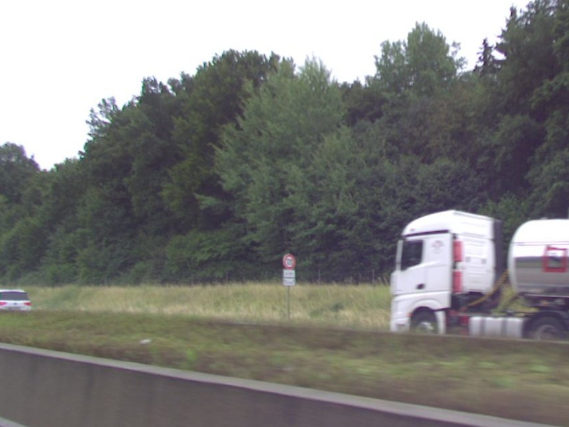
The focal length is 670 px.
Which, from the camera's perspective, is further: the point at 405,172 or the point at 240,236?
the point at 240,236

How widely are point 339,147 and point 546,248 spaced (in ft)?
136

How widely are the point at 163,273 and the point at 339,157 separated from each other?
2798 centimetres

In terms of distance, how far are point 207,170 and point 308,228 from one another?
65.3ft

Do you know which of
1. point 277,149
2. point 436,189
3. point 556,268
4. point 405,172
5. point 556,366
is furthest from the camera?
point 277,149

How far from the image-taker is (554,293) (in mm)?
15822

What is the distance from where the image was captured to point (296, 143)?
6135 centimetres

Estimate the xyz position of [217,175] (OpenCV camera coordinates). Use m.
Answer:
(-6.33, -3.59, 69.84)

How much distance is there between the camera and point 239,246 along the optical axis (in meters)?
68.7

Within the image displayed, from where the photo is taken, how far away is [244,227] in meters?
72.3

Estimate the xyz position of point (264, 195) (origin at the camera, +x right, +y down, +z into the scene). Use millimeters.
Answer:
(-1542, -1539, 61903)

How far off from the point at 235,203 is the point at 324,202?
1478 cm

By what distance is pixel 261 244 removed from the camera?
6209cm

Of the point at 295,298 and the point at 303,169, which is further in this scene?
the point at 303,169

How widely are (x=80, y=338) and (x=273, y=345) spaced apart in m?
3.05

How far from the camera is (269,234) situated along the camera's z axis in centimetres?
6100

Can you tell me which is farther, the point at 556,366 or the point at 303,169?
the point at 303,169

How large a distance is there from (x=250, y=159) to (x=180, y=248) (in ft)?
45.5

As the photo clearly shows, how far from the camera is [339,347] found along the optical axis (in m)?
6.24

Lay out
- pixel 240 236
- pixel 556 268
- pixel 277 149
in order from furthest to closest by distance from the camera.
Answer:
pixel 240 236 > pixel 277 149 > pixel 556 268

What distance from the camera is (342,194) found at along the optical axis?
55.3 m

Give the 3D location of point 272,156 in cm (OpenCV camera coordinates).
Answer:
(-99, -542, 6861)

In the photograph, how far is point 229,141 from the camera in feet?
230
